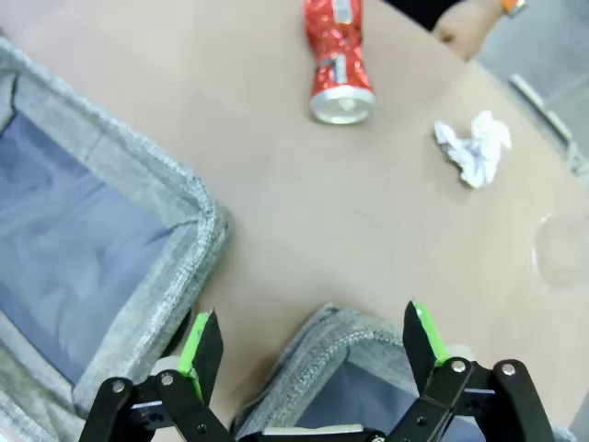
depth at the surface at (120, 333): 221 millimeters
d(the surface at (344, 212), the surface at (477, 248)): 128 millimeters
closer to viewer the surface at (2, 182) vs the surface at (518, 372): the surface at (518, 372)
dist the surface at (518, 372) to the surface at (334, 144): 219 millimeters
depth of the surface at (233, 333): 238 millimeters
camera range to the surface at (344, 212): 259 millimeters
